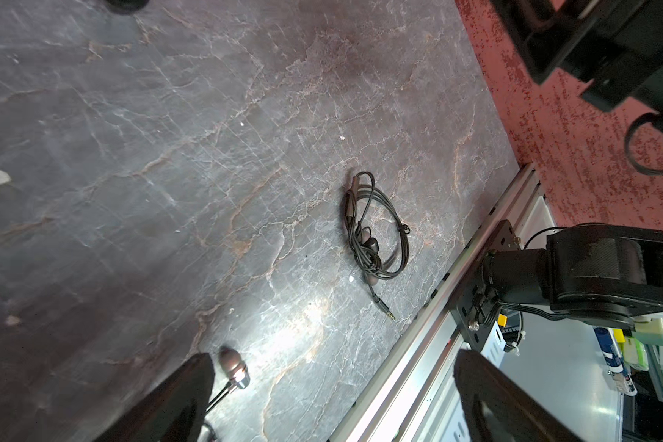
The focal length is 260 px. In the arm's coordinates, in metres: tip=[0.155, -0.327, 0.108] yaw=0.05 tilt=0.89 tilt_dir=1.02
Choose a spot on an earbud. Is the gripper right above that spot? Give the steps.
Earbud: pixel (232, 368)
Going straight down, the gripper lands at: (252, 327)
Error right in the image ≈ -0.011 m
Error up in the image ≈ -0.021 m
Image right, in the arm's axes = (cos(yaw), sin(yaw)) = (cos(0.05), sin(0.05)) = (0.999, 0.050)
Image up, in the arm's axes = (-sin(yaw), cos(yaw)) = (-0.050, 0.999)
Move = error right × image right + error up × image up = -0.011 × (0.999, 0.050) + (-0.021) × (-0.050, 0.999) = (-0.010, -0.022) m
Goal = tip + move = (0.155, -0.327) + (-0.010, -0.022) = (0.145, -0.349) m
Length of the move = √((-0.010)² + (-0.022)²) = 0.024 m
Lined up (within 0.02 m)? 0.024 ≥ 0.02, so no
